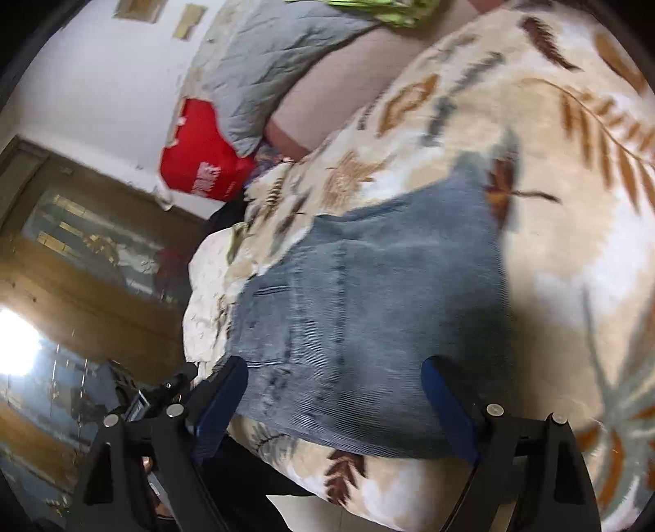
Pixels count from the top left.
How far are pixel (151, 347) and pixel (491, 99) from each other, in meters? 1.485
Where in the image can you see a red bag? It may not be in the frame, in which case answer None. (197, 160)
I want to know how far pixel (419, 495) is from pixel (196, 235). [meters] 1.515
